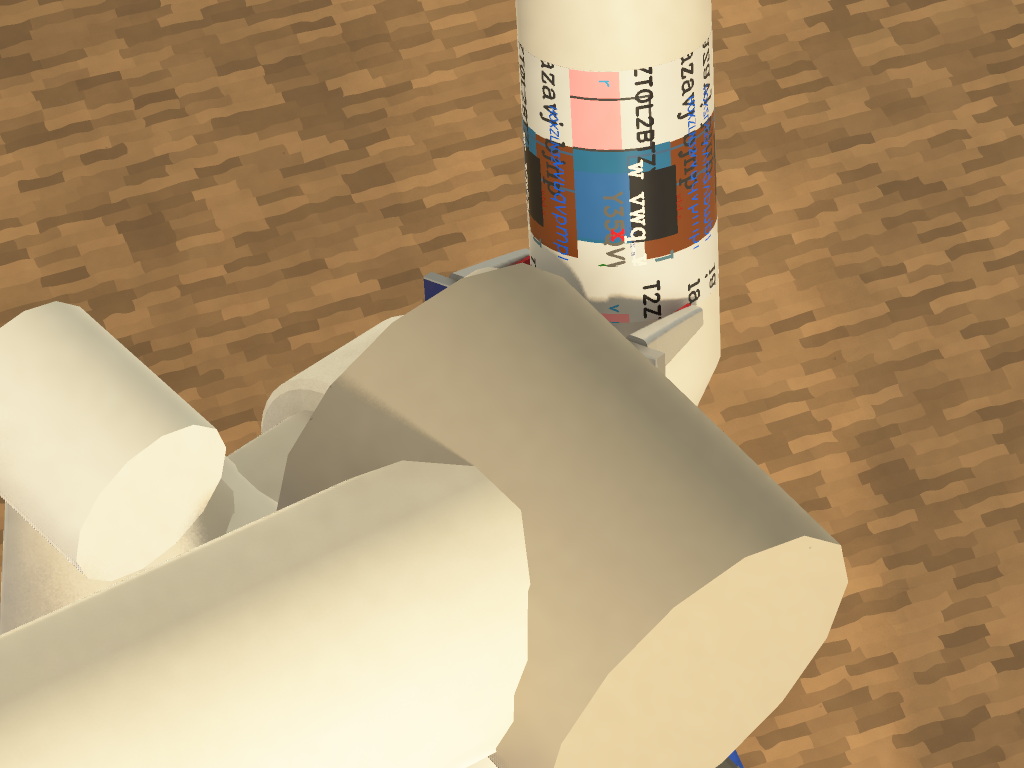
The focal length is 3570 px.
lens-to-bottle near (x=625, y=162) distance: 137.9 cm.
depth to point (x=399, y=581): 89.6 cm.
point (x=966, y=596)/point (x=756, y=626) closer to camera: Point (x=756, y=626).
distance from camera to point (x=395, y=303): 309.2 cm.
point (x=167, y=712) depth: 85.2 cm.
